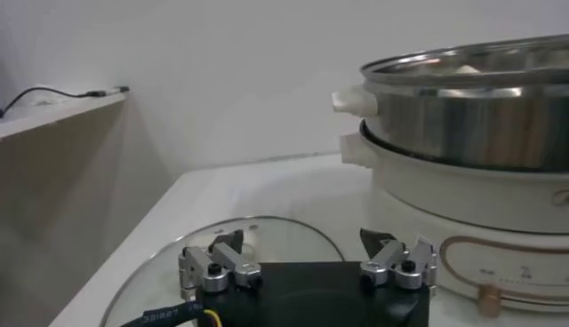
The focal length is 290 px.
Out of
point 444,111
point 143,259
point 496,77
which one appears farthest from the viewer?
point 143,259

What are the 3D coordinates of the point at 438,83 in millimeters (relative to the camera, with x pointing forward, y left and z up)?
(223, -116, 64)

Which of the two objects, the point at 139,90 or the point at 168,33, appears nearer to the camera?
the point at 168,33

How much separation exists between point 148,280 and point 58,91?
1.710ft

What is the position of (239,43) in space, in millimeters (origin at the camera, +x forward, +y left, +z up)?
(623, 102, 261)

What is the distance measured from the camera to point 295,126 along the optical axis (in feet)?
2.247

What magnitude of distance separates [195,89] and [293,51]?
9.38 inches

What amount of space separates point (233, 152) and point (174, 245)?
12.64 inches

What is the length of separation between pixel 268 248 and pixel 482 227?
254 mm

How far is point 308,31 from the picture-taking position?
0.605 m

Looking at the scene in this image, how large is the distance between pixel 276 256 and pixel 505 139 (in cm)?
28.2

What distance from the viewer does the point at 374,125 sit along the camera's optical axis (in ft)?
1.048

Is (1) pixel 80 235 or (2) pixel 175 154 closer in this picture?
(2) pixel 175 154

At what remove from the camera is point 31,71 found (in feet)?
2.203

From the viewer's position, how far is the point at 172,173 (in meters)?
0.750

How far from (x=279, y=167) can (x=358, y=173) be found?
0.596 feet

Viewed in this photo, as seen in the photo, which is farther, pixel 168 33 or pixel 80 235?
pixel 80 235

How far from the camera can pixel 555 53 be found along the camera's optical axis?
0.366 m

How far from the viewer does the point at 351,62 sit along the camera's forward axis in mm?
623

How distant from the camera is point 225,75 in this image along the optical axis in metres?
0.650

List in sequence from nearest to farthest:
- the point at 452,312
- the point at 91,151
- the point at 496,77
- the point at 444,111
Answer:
the point at 496,77 → the point at 444,111 → the point at 452,312 → the point at 91,151

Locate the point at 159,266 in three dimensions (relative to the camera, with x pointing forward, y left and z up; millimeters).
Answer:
(399, 176, -137)

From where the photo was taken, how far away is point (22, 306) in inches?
38.23
